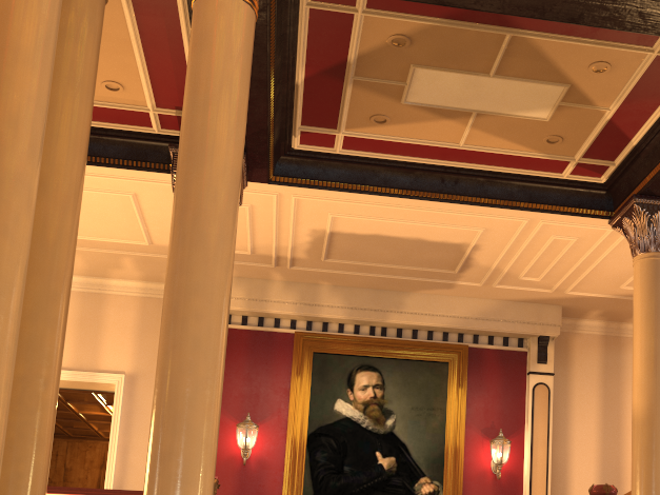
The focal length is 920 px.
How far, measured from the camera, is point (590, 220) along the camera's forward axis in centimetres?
1039

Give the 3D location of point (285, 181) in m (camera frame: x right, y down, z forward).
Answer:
(-0.42, -0.60, 9.15)

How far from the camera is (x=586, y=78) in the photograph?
7.57 metres

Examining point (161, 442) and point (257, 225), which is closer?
point (161, 442)

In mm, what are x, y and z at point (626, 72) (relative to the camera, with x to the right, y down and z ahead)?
(2322, -1371, 7428)

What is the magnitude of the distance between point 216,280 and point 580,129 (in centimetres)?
452

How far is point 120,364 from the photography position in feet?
43.2

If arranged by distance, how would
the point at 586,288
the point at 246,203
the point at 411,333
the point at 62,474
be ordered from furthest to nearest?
the point at 62,474 > the point at 411,333 > the point at 586,288 > the point at 246,203

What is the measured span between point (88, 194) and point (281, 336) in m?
3.61

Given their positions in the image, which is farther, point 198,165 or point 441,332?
point 441,332

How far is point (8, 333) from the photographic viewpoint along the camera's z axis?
404 centimetres

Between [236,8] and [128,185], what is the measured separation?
17.4ft

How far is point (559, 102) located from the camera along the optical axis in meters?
7.90

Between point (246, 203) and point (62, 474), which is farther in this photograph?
point (62, 474)

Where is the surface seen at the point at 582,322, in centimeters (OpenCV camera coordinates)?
(387, 111, 1382)

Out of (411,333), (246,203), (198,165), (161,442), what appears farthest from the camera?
(411,333)

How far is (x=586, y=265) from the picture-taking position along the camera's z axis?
461 inches

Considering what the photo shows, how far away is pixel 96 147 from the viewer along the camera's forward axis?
9.10 metres

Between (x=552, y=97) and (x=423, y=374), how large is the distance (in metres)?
6.11

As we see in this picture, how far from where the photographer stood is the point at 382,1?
6931mm

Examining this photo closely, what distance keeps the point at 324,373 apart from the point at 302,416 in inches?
27.7

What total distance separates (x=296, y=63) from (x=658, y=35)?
282cm

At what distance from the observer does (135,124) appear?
8945mm
